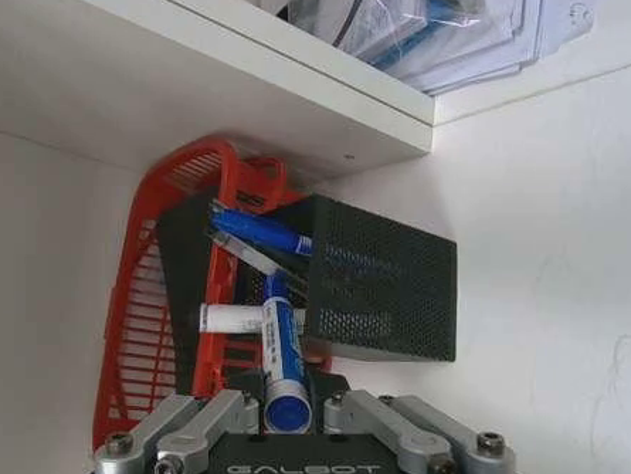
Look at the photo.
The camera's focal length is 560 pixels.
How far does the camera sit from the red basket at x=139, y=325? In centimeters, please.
46.8 centimetres
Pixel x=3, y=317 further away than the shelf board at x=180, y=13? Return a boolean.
true
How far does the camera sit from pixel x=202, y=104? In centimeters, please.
33.3 centimetres
